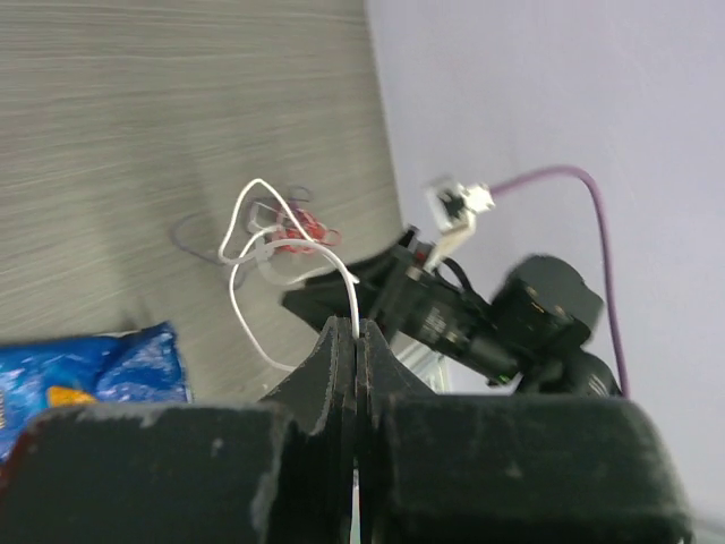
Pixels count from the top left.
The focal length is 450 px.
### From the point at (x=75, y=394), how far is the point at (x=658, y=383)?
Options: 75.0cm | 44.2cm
75.0cm

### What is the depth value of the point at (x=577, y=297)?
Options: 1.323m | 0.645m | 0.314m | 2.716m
0.314m

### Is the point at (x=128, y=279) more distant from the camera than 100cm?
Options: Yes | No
No

